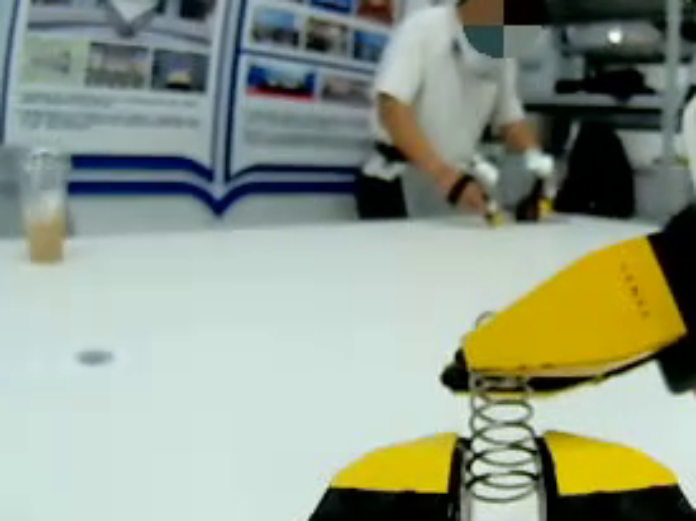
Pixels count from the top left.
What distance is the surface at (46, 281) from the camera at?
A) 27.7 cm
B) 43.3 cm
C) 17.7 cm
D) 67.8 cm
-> D)
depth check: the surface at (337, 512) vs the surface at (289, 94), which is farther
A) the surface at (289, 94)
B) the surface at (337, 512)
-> A)
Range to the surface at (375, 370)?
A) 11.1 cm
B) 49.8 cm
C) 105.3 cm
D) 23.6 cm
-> B)
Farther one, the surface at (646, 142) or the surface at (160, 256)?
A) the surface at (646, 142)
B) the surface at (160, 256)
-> A)
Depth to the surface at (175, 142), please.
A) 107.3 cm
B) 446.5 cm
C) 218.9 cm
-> C)
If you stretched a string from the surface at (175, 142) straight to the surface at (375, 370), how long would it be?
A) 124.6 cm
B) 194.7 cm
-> B)
